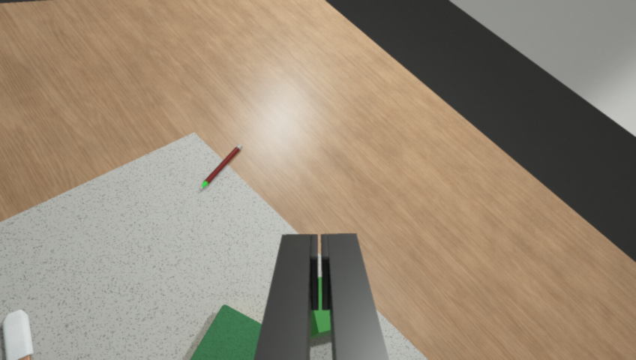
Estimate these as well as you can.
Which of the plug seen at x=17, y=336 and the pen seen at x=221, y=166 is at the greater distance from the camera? The pen
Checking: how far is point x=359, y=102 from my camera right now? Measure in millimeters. Around 628 millimeters
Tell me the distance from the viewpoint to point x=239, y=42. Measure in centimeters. Around 61.4 centimeters
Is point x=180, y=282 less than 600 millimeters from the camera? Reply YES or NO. YES
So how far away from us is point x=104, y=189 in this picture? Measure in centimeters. Around 36.1 centimeters
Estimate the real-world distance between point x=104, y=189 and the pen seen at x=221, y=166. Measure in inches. Around 5.4 inches
